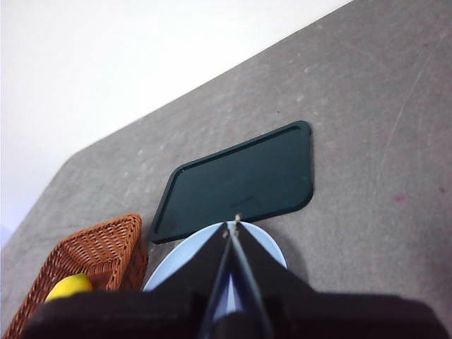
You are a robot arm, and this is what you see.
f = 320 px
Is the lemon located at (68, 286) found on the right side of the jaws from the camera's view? no
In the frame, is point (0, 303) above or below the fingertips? below
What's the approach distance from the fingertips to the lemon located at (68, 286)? 249mm
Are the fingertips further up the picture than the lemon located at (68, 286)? yes
